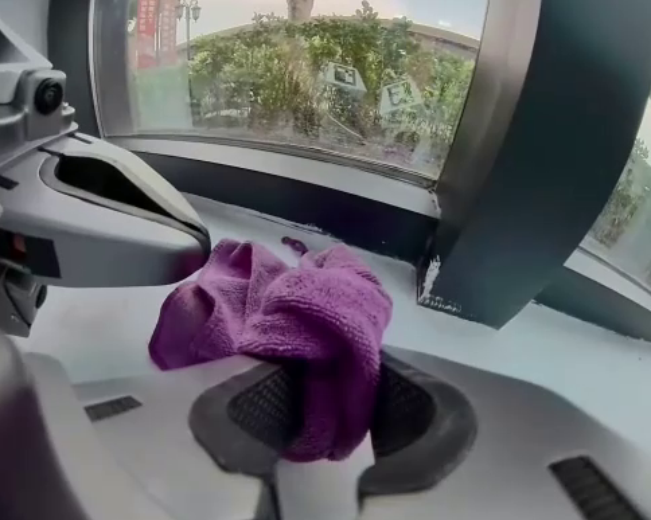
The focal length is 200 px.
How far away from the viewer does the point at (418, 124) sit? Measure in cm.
17 centimetres
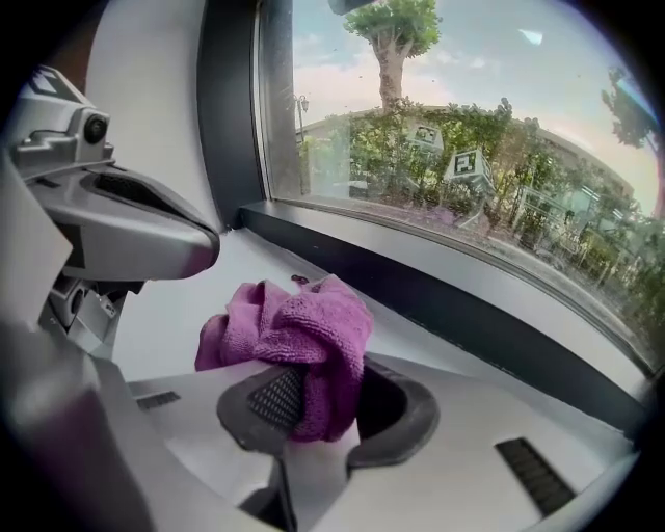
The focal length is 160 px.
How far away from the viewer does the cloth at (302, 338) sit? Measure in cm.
8 centimetres
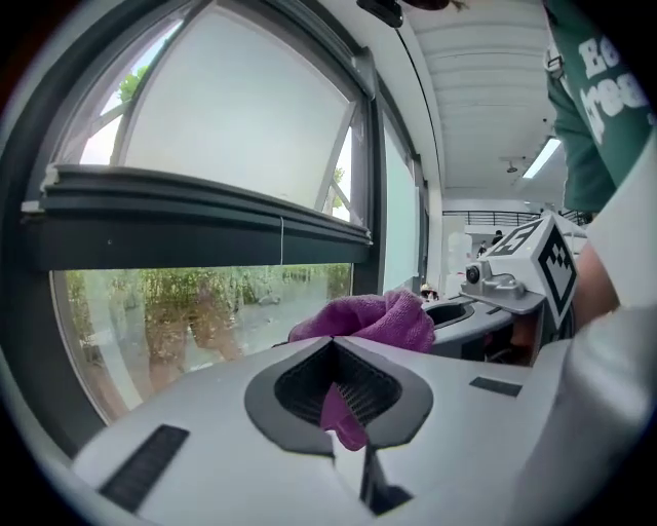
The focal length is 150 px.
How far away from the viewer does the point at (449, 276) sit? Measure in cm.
147 centimetres
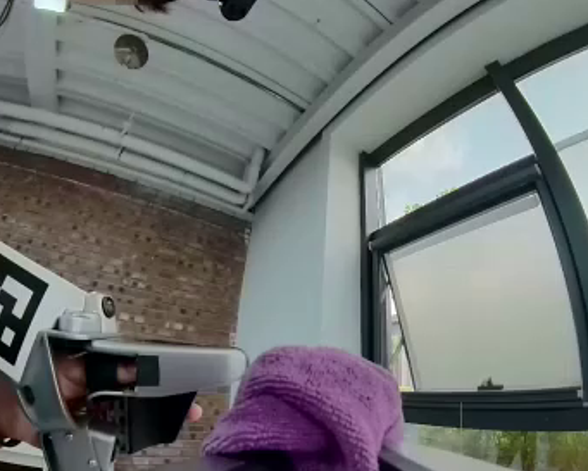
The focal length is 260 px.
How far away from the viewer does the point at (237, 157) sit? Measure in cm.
224 centimetres
